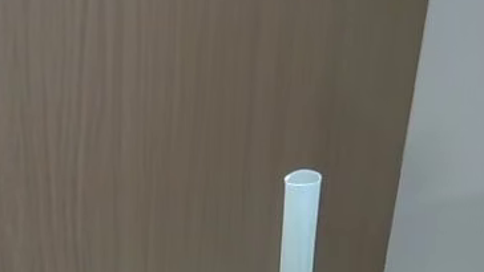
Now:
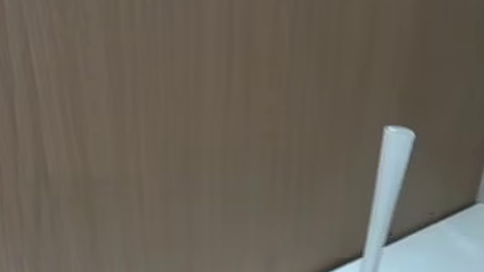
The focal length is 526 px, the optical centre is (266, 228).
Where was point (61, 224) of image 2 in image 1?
out of view
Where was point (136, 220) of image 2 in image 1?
out of view
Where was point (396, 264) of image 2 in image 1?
out of view
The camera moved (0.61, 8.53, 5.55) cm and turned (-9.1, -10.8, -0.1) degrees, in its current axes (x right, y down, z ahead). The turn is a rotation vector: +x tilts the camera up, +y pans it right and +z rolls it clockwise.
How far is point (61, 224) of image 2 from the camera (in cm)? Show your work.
Same point in image 1: out of view, so can't triangulate
Estimated depth ~ 29.8 cm
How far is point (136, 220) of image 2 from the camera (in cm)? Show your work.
Same point in image 1: out of view, so can't triangulate
Estimated depth ~ 33.9 cm
